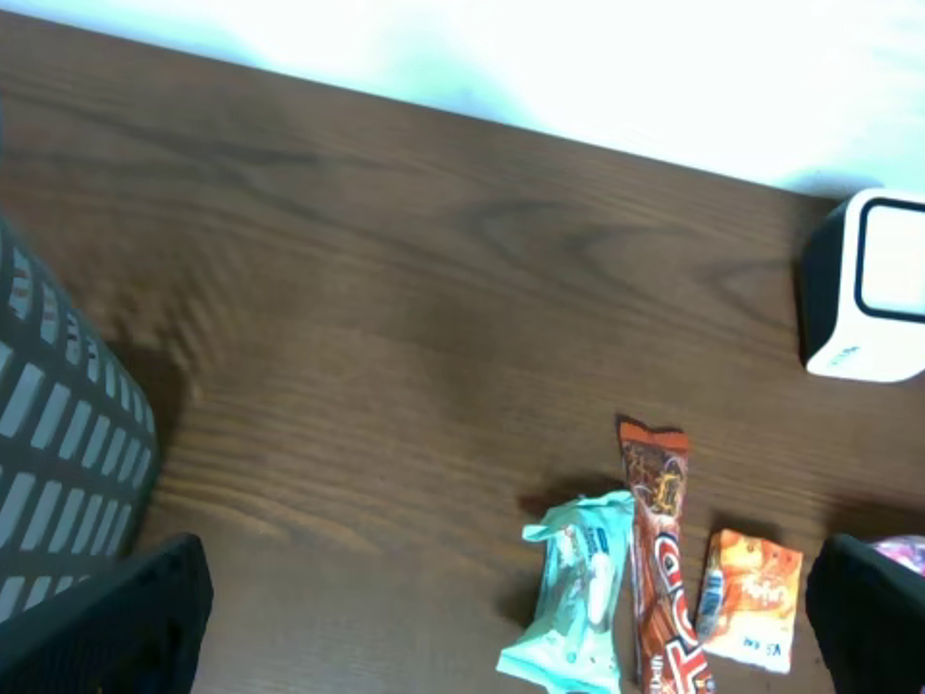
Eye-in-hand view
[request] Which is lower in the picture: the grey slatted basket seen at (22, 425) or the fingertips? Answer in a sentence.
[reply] In the picture, the fingertips appear lower than the grey slatted basket seen at (22, 425).
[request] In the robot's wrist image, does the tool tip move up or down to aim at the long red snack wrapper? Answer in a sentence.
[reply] Go down.
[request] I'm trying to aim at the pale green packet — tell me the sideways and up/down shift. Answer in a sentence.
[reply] Move 3.1 centimetres right and 23.7 centimetres down to align with the pale green packet.
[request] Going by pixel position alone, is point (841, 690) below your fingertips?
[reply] Yes.
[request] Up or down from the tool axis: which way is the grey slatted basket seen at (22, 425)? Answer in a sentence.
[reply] To aim directly at the grey slatted basket seen at (22, 425), the end effector must shift, in its own frame, down.
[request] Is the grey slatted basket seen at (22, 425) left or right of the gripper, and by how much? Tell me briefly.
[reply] 17.8 centimetres left.
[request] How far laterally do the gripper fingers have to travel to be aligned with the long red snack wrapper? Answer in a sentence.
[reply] I'd say 9.7 centimetres right.
